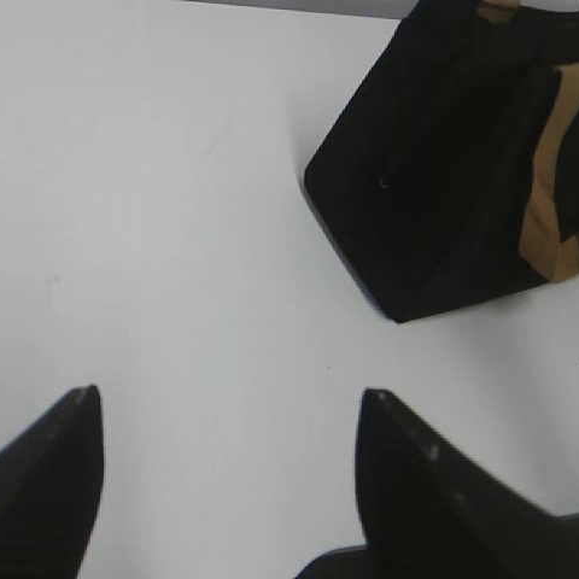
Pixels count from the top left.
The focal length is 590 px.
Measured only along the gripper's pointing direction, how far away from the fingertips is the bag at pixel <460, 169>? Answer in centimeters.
21.6 centimeters.
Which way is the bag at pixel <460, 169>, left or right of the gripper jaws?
Right, I think.
